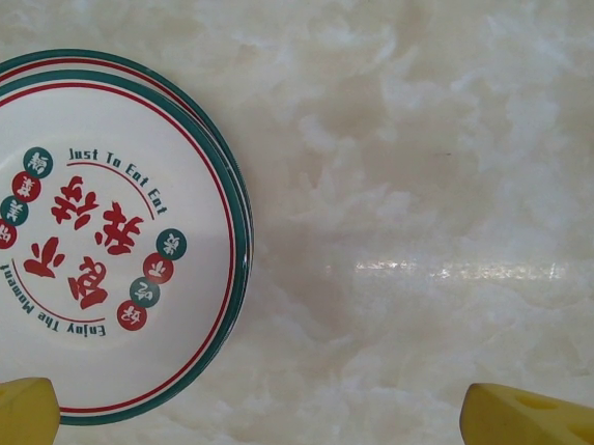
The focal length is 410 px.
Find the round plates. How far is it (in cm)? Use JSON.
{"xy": [76, 238], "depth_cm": 22.1}
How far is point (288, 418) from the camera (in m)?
0.251
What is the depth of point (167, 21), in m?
0.237
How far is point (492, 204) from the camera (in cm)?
23.1
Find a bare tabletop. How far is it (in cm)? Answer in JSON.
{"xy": [407, 206], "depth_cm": 23.5}
